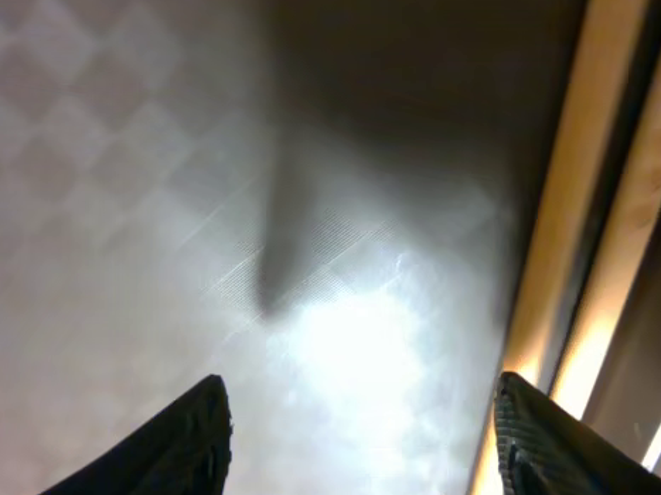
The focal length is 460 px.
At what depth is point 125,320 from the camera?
0.121 metres

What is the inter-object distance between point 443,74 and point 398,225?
0.032m

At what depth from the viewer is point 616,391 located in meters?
0.105

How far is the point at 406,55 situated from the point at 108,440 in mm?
139

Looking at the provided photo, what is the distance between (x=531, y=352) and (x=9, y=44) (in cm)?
12.6

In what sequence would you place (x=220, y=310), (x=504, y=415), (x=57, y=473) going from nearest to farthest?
(x=504, y=415) → (x=220, y=310) → (x=57, y=473)

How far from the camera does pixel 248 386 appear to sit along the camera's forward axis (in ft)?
0.412

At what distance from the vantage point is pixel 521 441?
78 mm

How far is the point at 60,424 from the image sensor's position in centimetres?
14.4

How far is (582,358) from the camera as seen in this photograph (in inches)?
3.81

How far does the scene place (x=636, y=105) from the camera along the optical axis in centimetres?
7.8

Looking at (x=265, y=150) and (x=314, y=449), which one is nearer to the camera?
(x=265, y=150)

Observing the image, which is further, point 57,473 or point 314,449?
point 57,473

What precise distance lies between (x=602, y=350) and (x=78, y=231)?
0.121 m

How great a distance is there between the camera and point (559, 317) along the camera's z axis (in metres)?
0.097

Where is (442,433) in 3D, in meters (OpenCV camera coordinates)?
(0.031, 0.051, 0.123)

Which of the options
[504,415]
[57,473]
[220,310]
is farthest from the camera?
[57,473]

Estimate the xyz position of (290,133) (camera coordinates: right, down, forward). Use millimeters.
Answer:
(-8, -23, 93)

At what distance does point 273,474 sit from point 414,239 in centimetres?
8.9

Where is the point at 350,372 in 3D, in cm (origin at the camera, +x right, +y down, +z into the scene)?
(0.5, 3.2, 11.8)

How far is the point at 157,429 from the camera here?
0.071 meters

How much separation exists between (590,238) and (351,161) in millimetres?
50

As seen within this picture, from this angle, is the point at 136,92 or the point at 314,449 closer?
the point at 136,92
